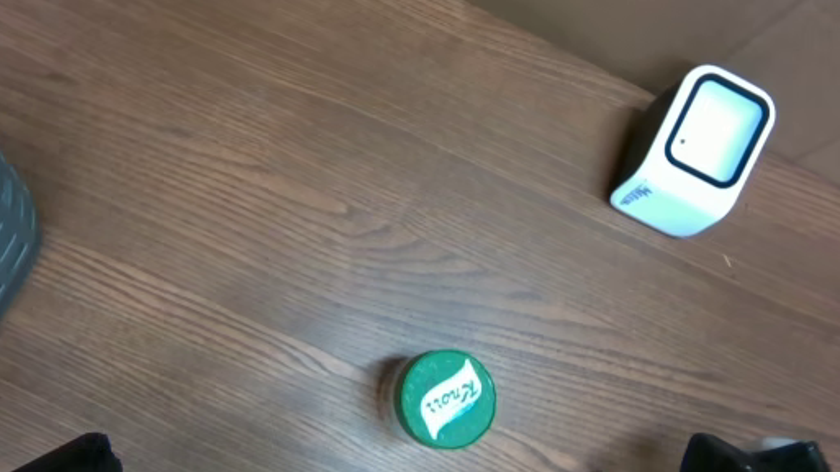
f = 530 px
<question>Which of the gripper's sides, right or left, faces the green lid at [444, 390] from the wrist camera's view?</question>
<answer>Right</answer>
<question>Would you agree or disagree with calling it a mistake to say the green lid is right of the gripper from the camera's view?</question>
<answer>Disagree</answer>
